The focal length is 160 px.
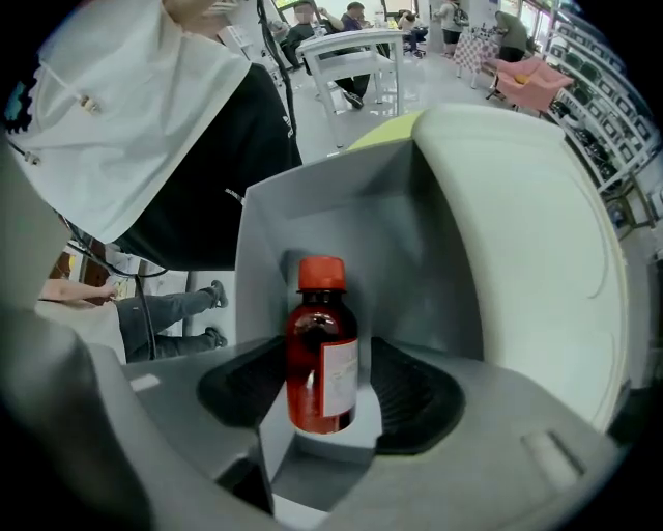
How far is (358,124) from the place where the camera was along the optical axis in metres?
1.166

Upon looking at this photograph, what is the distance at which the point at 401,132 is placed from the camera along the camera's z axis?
14.8 centimetres

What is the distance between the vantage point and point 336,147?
1144 millimetres
